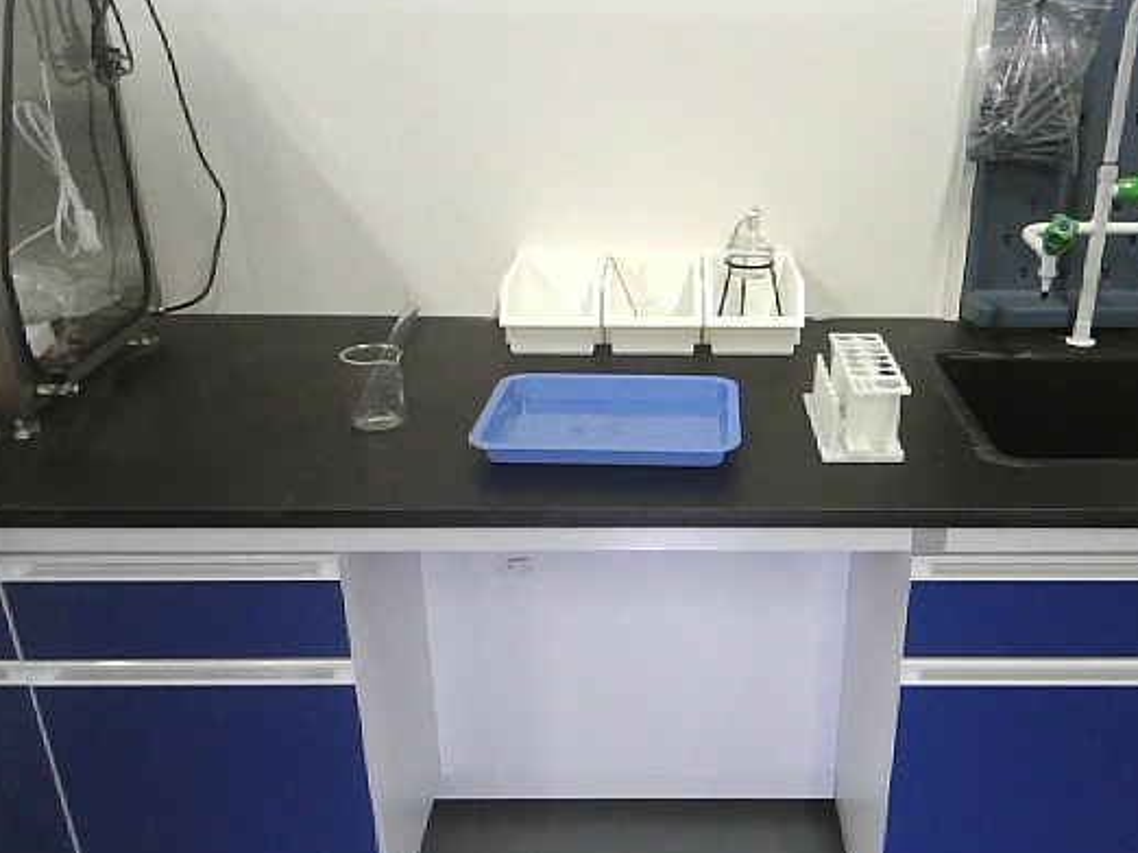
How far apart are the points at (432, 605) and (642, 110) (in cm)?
85.3
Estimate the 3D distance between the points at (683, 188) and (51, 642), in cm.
112.9
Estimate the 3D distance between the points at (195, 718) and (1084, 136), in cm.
156.4
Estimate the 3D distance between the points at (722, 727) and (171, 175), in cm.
129.6
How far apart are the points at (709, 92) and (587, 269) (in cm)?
34.6
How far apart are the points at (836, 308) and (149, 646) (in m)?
1.168
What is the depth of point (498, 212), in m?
1.788
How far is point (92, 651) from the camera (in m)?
1.302
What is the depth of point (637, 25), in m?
1.686
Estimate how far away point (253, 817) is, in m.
1.424
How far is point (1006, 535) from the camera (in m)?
1.230
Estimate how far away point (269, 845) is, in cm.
144.7
